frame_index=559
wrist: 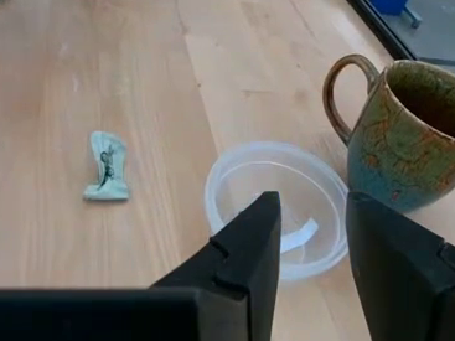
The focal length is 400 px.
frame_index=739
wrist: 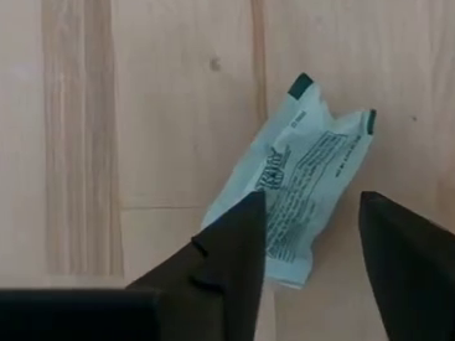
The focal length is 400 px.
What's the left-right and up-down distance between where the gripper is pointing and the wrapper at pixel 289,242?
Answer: Left: 0.7 cm, down: 0.6 cm
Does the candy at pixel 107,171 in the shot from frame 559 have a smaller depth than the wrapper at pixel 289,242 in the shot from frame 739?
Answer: No
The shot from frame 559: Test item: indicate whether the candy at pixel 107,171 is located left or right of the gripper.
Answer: Left
